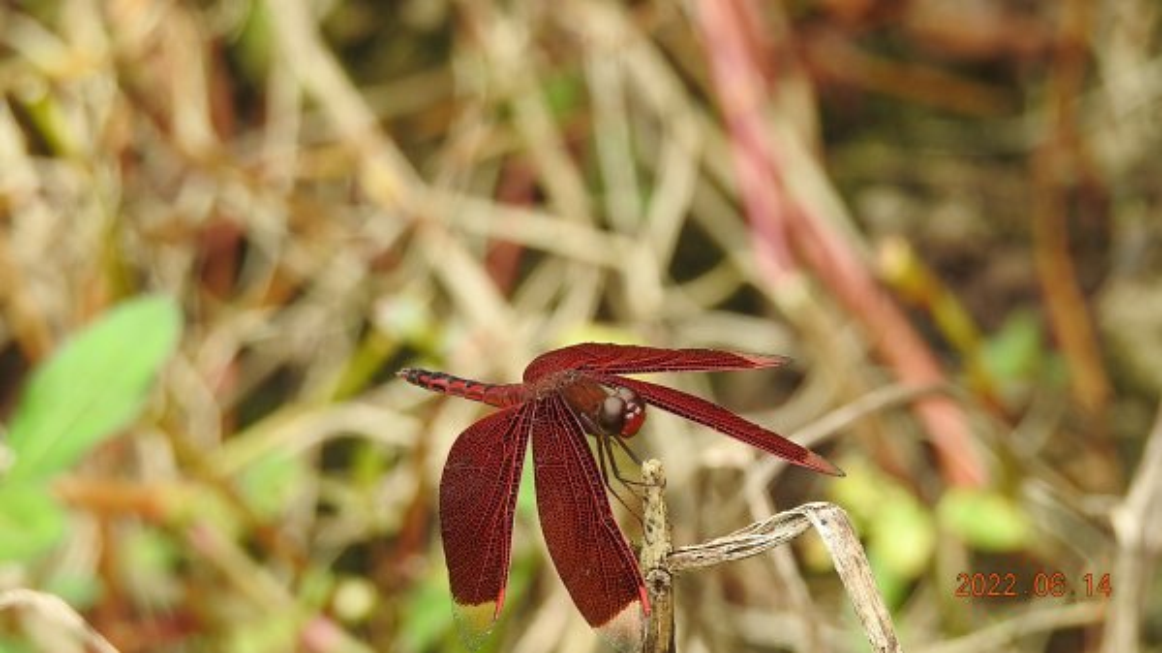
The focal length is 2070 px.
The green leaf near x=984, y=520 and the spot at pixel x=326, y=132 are 149mm apart.
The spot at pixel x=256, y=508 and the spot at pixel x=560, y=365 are 135mm apart.
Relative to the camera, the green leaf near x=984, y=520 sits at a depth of 301mm.
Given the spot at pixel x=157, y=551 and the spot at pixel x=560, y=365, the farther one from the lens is the spot at pixel x=157, y=551.
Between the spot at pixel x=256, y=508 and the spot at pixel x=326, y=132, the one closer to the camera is the spot at pixel x=256, y=508.
